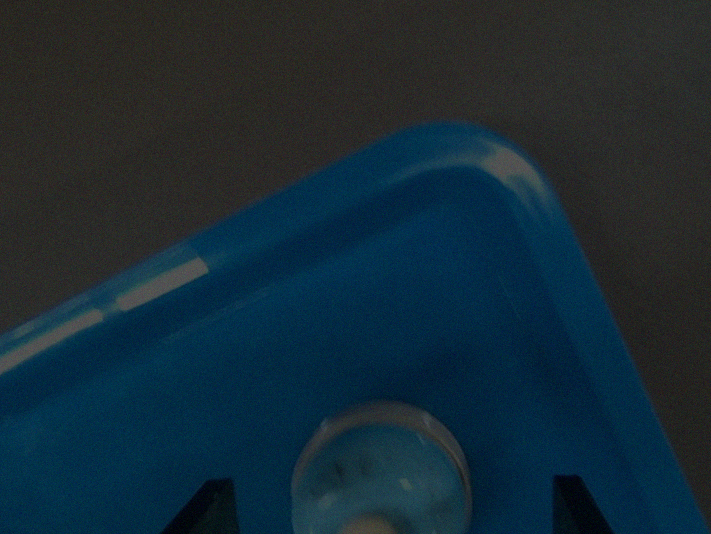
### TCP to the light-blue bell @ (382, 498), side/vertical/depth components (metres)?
left by 0.004; down by 0.005; forward by 0.003

